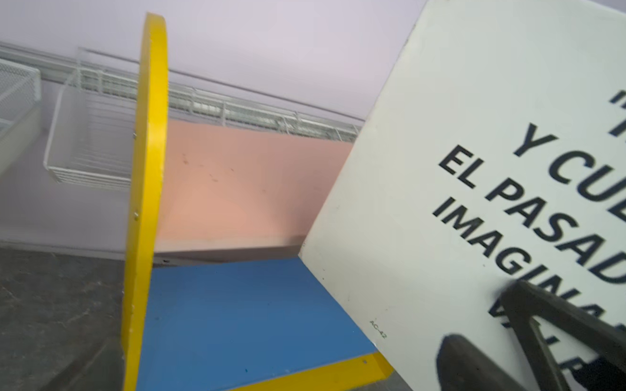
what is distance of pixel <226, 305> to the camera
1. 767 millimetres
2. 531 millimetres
2. 531 millimetres
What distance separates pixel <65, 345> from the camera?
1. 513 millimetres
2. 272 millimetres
1. 513 millimetres
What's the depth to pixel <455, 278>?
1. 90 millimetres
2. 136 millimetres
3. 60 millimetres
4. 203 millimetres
4. 203 millimetres
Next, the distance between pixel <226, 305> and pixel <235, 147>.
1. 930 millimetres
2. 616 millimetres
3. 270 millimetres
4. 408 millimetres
3. 270 millimetres
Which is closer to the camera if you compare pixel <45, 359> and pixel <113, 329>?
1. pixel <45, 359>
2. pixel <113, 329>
1. pixel <45, 359>
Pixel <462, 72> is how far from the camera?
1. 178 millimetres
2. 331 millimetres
1. 178 millimetres
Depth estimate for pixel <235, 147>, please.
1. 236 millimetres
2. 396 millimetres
2. 396 millimetres
